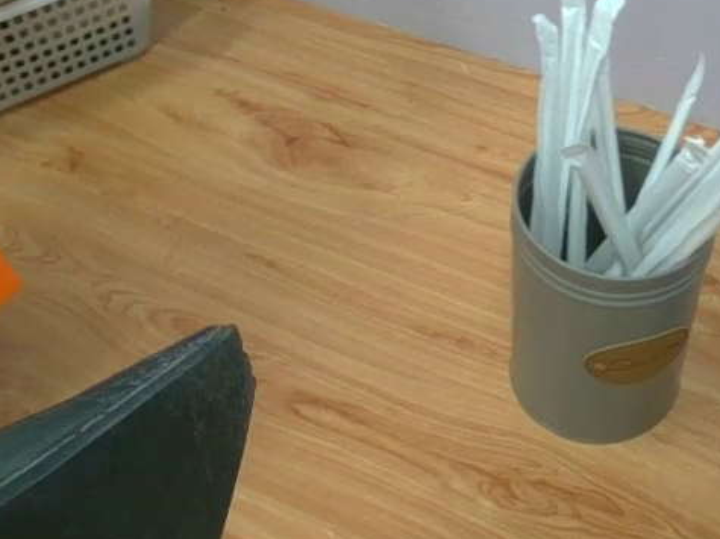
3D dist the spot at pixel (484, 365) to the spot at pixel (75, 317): 268 millimetres.
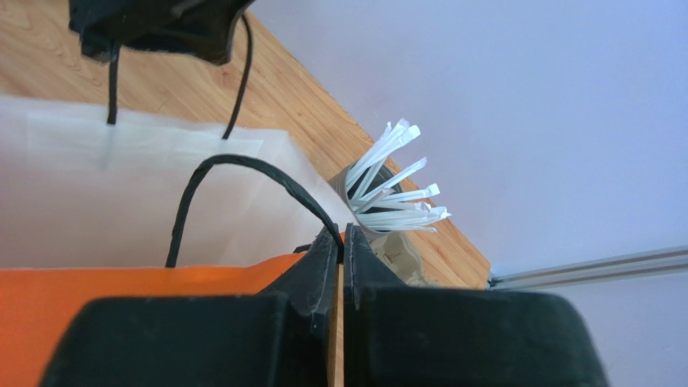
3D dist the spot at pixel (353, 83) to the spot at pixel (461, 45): 208 millimetres.
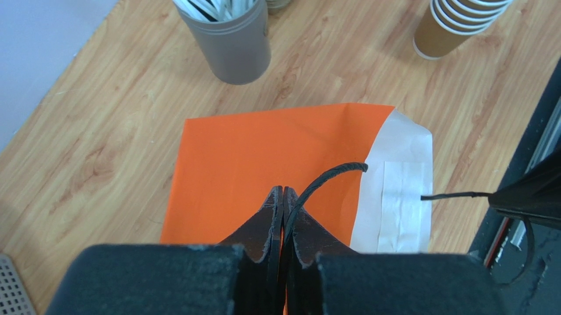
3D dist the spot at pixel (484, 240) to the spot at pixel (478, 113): 199 millimetres.
